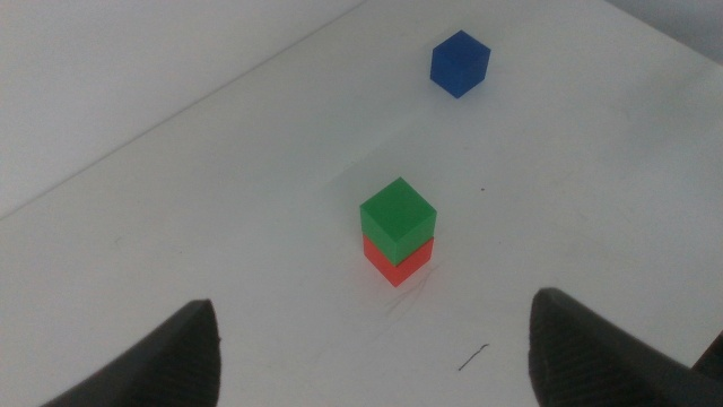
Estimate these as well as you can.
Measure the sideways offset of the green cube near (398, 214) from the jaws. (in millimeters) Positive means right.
+28

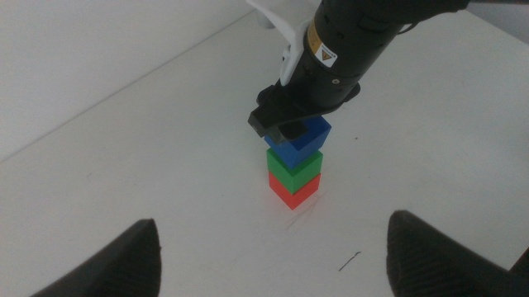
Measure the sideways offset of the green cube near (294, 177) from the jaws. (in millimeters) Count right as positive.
+31

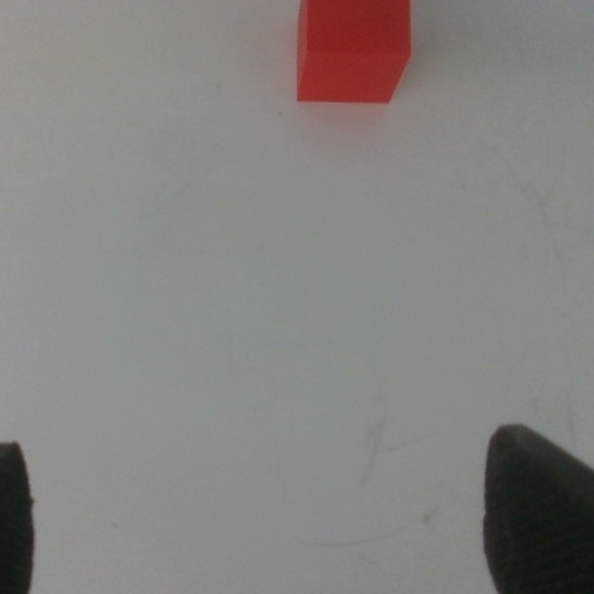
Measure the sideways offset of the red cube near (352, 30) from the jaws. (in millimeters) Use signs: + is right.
+49

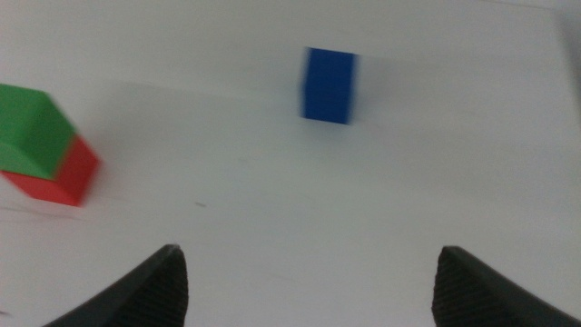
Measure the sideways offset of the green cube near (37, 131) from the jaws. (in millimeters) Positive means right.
-197

